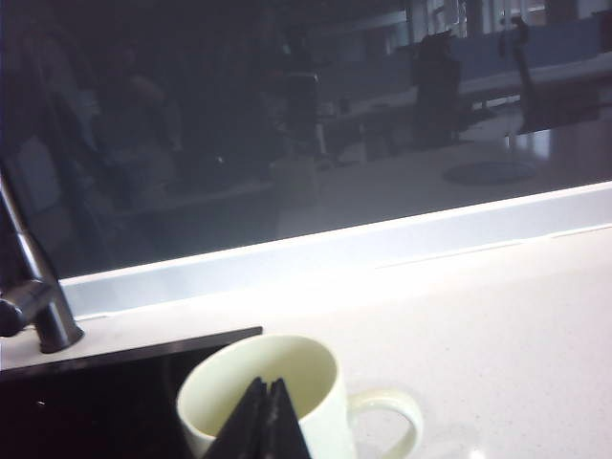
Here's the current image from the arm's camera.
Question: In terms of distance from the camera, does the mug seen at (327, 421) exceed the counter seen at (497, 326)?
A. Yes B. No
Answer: B. No

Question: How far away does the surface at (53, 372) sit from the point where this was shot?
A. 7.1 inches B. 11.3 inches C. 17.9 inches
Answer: C. 17.9 inches

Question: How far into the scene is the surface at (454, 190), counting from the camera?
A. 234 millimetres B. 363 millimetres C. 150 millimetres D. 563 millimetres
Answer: D. 563 millimetres

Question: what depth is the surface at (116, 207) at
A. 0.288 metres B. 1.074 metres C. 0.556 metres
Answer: C. 0.556 metres

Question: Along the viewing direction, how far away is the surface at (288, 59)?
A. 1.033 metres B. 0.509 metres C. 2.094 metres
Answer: B. 0.509 metres

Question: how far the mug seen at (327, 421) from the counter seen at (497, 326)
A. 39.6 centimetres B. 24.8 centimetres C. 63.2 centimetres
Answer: B. 24.8 centimetres

